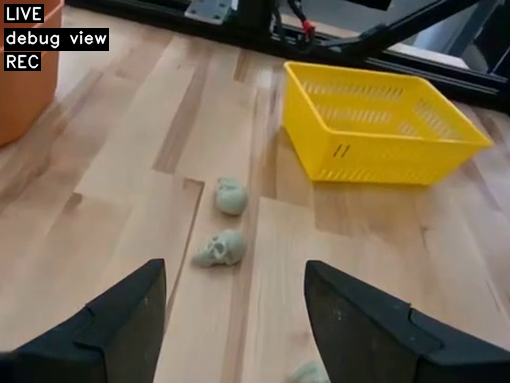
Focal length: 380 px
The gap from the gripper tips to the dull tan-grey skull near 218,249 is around 12 centimetres.
